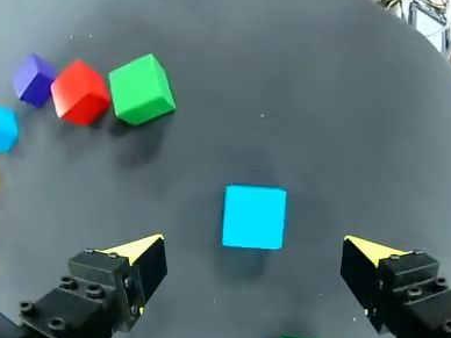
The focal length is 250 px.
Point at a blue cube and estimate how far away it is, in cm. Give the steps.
Pixel: (253, 208)
Edge pixels: (223, 215), (283, 219)
Span in pixels = sqrt((283 - 223)^2 + (219 - 215)^2) = 60 px
Physical span ≈ 3.0 cm
Distance from the camera = focal length * physical span / span in pixels = 250 * 3.0 / 60 = 12.5 cm
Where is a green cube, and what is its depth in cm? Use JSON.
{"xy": [140, 86], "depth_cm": 12.4}
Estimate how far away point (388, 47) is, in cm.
16.1
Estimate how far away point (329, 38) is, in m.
0.16
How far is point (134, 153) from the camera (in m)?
0.15
